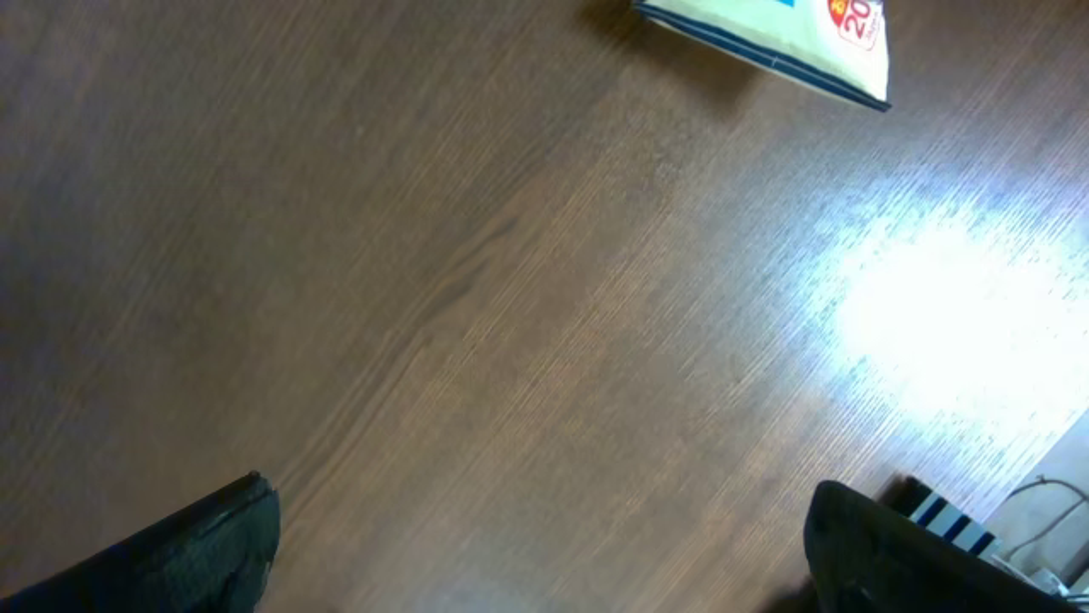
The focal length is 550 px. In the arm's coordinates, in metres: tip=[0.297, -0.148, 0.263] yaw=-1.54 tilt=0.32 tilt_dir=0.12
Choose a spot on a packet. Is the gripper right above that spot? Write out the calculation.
Packet: at (810, 40)
Where the gripper would land: (554, 314)
Offset right in the image ≈ 0.128 m
Offset up in the image ≈ 0.149 m
Image right, in the arm's axes = (cos(yaw), sin(yaw)) = (cos(-1.54), sin(-1.54)) = (0.031, -1.000)
Image up, in the arm's axes = (-sin(yaw), cos(yaw)) = (1.000, 0.031)
Move = offset right × image right + offset up × image up = 0.128 × (0.031, -1.000) + 0.149 × (1.000, 0.031) = (0.153, -0.123) m
Goal = tip + move = (0.297, -0.148) + (0.153, -0.123) = (0.450, -0.271) m
Length of the move = √(0.153² + (-0.123)²) = 0.196 m
Lined up (within 0.02 m)? 0.196 ≥ 0.02, so no
